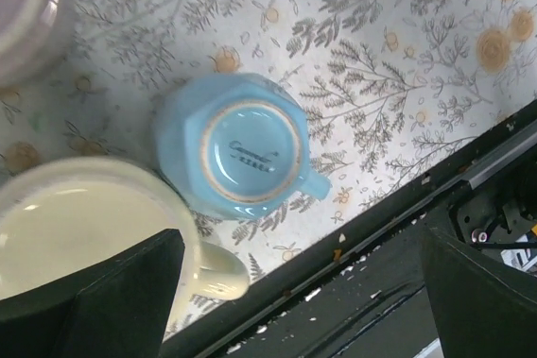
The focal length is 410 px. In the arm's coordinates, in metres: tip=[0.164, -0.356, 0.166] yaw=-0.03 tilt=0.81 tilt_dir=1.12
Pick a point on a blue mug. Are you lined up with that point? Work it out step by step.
Blue mug: pixel (231, 122)
Going straight down, the gripper lands at: (266, 208)
Error right in the image ≈ -0.015 m
Error up in the image ≈ 0.040 m
Image right, in the arm's axes = (cos(yaw), sin(yaw)) = (cos(-0.03), sin(-0.03)) = (1.000, -0.030)
Image up, in the arm's axes = (-sin(yaw), cos(yaw)) = (0.030, 1.000)
Move = error right × image right + error up × image up = -0.015 × (1.000, -0.030) + 0.040 × (0.030, 1.000) = (-0.014, 0.040) m
Goal = tip + move = (0.164, -0.356) + (-0.014, 0.040) = (0.150, -0.316) m
Distance to move = √((-0.014)² + 0.040²) = 0.042 m
Lined up (within 0.02 m)? 0.042 ≥ 0.02, so no
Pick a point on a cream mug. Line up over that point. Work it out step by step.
Cream mug: pixel (82, 207)
Going straight down, the gripper lands at: (266, 208)
Error right in the image ≈ -0.078 m
Error up in the image ≈ 0.002 m
Image right, in the arm's axes = (cos(yaw), sin(yaw)) = (cos(-0.03), sin(-0.03)) = (1.000, -0.030)
Image up, in the arm's axes = (-sin(yaw), cos(yaw)) = (0.030, 1.000)
Move = error right × image right + error up × image up = -0.078 × (1.000, -0.030) + 0.002 × (0.030, 1.000) = (-0.078, 0.004) m
Goal = tip + move = (0.164, -0.356) + (-0.078, 0.004) = (0.086, -0.352) m
Distance to move = √((-0.078)² + 0.004²) = 0.078 m
Lined up before the move (within 0.02 m)? 0.078 ≥ 0.02, so no
